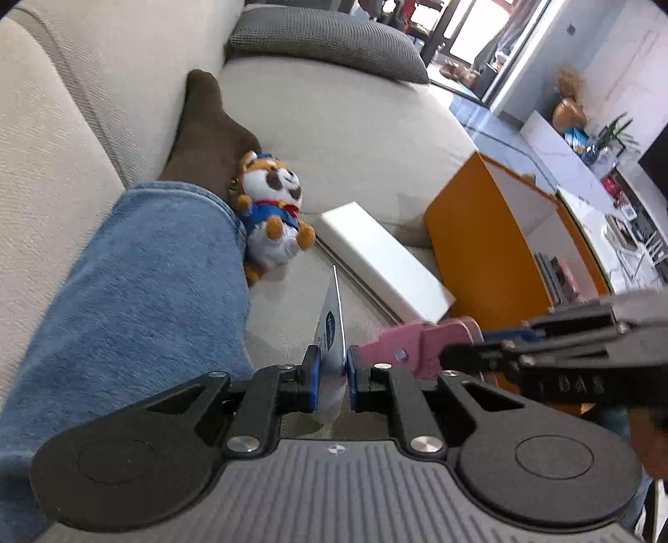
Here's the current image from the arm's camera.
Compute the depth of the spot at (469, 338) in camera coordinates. Roughly 0.169 m
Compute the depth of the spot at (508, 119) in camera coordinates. Roughly 2.189 m
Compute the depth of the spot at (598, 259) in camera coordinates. Roughly 0.618 m
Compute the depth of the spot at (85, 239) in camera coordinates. Roughly 0.167 m
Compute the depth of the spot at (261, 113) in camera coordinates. Roughly 0.421 m
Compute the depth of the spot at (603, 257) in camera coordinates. Roughly 0.629 m
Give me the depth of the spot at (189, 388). Roughly 0.081 m
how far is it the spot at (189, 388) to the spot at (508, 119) Roughly 3.012 m
